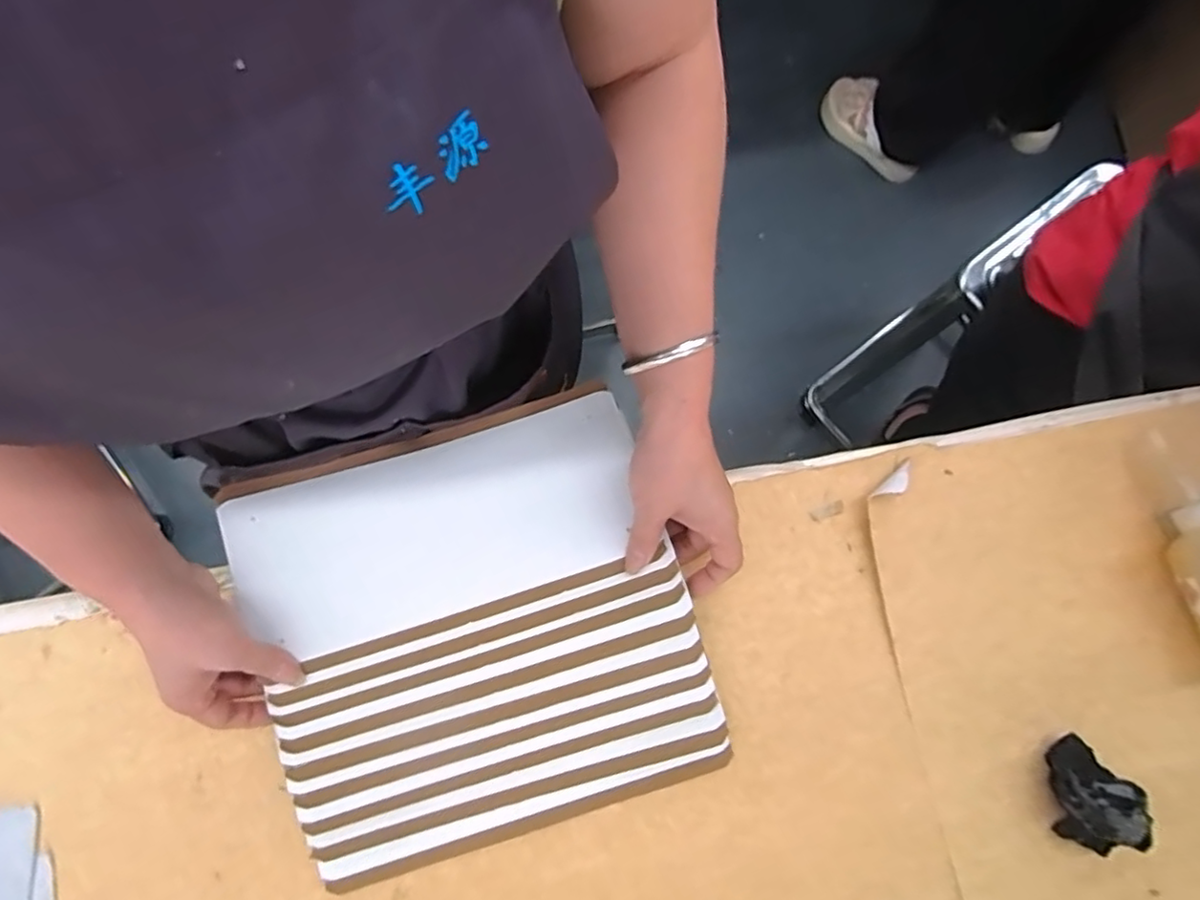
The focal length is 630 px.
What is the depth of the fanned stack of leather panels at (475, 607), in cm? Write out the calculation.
Opposite edges: (265, 700), (685, 580)
Physical size ≈ 30.1 cm
Size in pixels = √((685 − 265)² + (700 − 580)²) = 437 px
Depth = focal length × physical size ÷ size in pixels = 630 × 30.1 ÷ 437 = 43.4 cm
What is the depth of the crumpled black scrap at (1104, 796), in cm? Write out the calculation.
Opposite edges: (1043, 757), (1152, 845)
Physical size ≈ 8.9 cm
Size in pixels = √((1152 − 1043)² + (845 − 757)²) = 140 px
Depth = focal length × physical size ÷ size in pixels = 630 × 8.9 ÷ 140 = 40.0 cm
